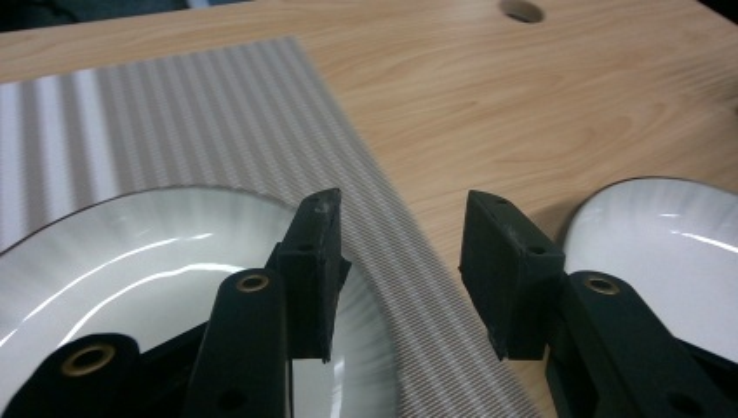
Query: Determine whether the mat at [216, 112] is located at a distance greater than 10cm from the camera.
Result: yes
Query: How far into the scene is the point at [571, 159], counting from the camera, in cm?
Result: approx. 27.7cm
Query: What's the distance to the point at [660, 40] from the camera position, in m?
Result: approx. 0.393m
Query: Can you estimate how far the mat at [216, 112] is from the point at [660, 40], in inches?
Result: approx. 17.5in
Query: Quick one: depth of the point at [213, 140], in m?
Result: approx. 0.247m
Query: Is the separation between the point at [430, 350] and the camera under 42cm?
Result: yes
